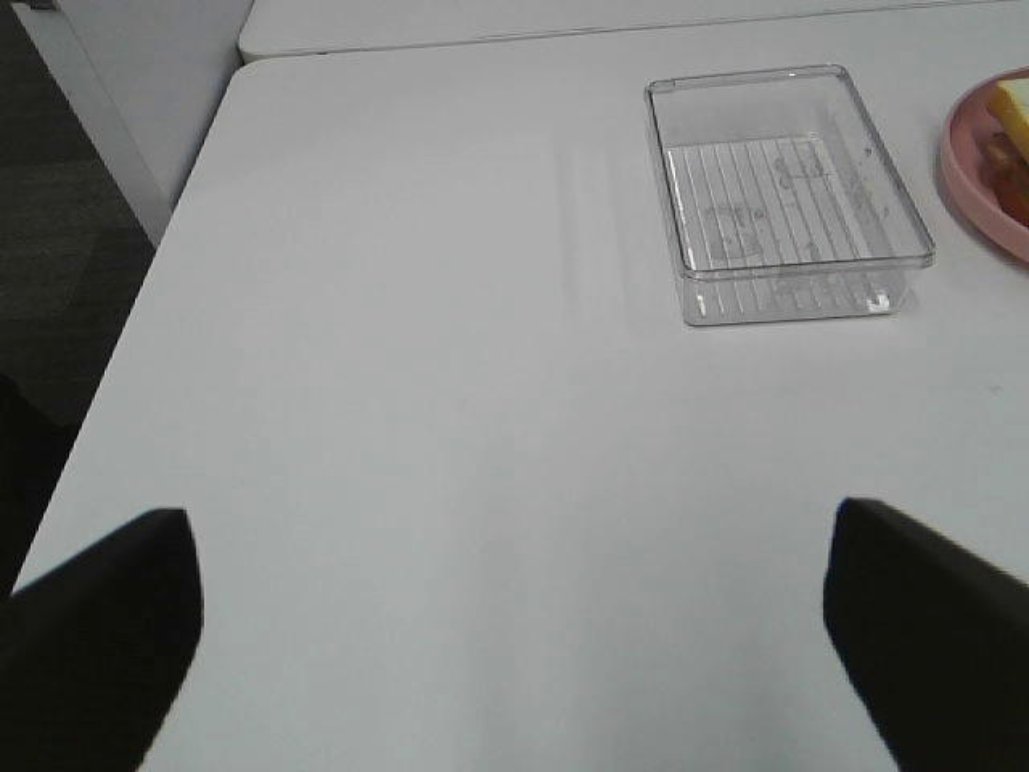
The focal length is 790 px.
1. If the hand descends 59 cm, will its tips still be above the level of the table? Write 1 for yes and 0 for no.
0
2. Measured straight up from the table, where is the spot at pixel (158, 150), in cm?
2.5
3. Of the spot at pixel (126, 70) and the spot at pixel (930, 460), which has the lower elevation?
spot at pixel (930, 460)
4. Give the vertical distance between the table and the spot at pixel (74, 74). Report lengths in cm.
10.0
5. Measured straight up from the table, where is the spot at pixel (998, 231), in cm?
1.9
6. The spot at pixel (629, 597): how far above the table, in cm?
0.0
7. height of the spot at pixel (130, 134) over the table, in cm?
5.3
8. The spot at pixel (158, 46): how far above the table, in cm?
7.0
